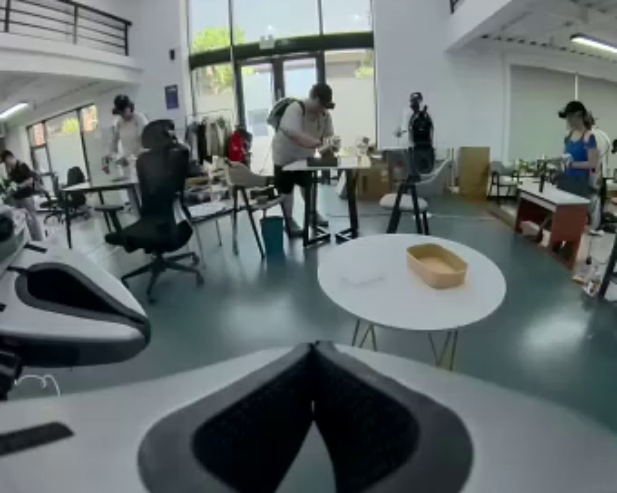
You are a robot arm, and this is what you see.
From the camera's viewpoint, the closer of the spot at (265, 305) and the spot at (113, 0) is the spot at (265, 305).
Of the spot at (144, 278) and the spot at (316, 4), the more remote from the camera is the spot at (316, 4).
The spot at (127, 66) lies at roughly 3.99m from the camera.
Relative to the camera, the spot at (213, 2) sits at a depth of 3.84m.
